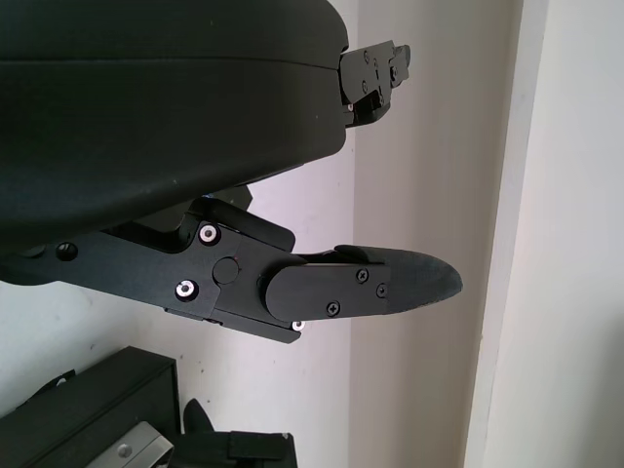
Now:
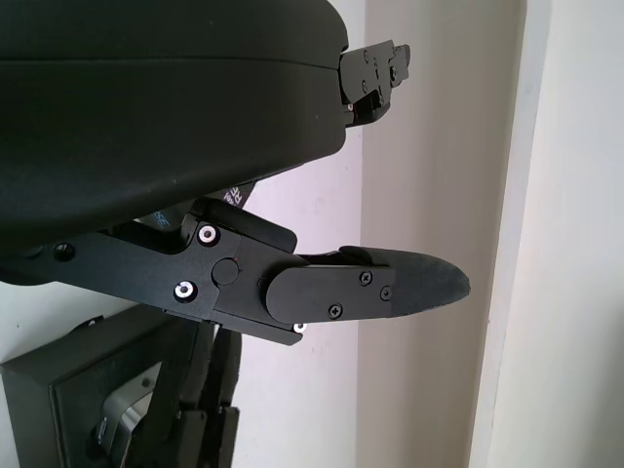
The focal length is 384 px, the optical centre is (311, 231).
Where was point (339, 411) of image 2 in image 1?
[336, 420]
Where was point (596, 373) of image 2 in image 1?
[592, 373]
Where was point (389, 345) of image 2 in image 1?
[384, 350]
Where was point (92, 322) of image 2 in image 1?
[61, 380]
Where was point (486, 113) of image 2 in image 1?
[479, 113]
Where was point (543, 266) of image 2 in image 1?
[539, 268]
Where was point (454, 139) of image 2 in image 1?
[447, 141]
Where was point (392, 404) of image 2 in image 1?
[388, 408]
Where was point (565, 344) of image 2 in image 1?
[562, 345]
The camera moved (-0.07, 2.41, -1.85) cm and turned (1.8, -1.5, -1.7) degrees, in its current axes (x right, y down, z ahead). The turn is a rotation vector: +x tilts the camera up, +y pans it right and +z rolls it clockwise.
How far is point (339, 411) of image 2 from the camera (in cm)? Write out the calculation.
Same point in image 1: (336, 420)
Lens distortion: small
Corrected for the turn = (336, 420) rotated by (-1.8, 1.5, 1.7) degrees = (341, 436)
Disparity in y = 436 − 411 = 25 px
Pixels from centre = 436 − 231 = 205 px
Depth = (focal length × move down − pixels from centre × move ahead) ÷ disparity = (384 × 2.41 − 205 × (-1.85)) ÷ 25 = (925.44 − (-379.25)) ÷ 25 = 1304.69 ÷ 25 = 52.2 cm
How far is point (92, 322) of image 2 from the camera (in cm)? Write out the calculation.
Same point in image 1: (61, 380)
Lens distortion: small
Corrected for the turn = (61, 380) rotated by (-1.8, 1.5, 1.7) degrees = (68, 384)
Disparity in y = 384 − 322 = 62 px
Pixels from centre = 384 − 231 = 153 px
Depth = (focal length × move down − pixels from centre × move ahead) ÷ disparity = (384 × 2.41 − 153 × (-1.85)) ÷ 62 = (925.44 − (-283.05)) ÷ 62 = 1208.49 ÷ 62 = 19.5 cm
